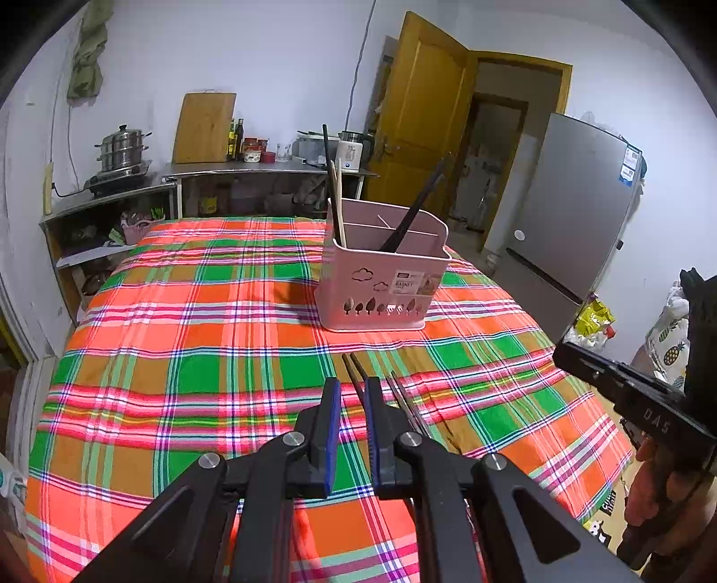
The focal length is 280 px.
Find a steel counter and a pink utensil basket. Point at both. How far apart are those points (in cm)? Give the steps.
Steel counter: pixel (269, 168), depth ≈ 119.7 cm
Pink utensil basket: pixel (386, 278), depth ≈ 31.5 cm
Difference in the image plane ≈ 82.8 cm
Depth difference = 119.7 - 31.5 = 88.2 cm
Straight-line distance = √(difference in the image plane² + depth difference²) = √(82.8² + 88.2²) = 121.0 cm
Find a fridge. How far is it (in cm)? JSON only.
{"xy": [578, 215], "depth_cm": 85.1}
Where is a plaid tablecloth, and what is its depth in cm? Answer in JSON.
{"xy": [188, 341], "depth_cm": 26.7}
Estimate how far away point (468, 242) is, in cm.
331.2
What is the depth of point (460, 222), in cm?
358.8
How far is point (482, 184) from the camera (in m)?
3.505
